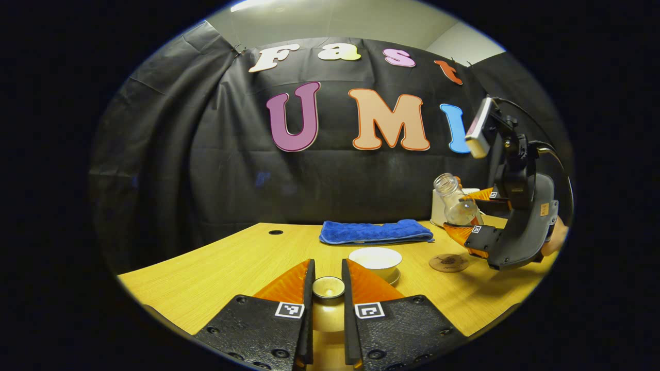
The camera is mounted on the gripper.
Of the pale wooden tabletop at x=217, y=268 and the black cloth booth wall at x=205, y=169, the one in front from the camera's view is the pale wooden tabletop.
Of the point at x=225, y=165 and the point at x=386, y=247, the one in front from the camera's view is the point at x=386, y=247.
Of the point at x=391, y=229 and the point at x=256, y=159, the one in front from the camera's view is the point at x=391, y=229.
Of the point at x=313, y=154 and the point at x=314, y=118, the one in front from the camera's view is the point at x=314, y=118.
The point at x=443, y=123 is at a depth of 58 centimetres.
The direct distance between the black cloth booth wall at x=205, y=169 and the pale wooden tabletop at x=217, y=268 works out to 51 centimetres.
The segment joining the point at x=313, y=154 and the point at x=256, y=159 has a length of 26 centimetres.
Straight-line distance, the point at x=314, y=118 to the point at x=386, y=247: 53 centimetres.
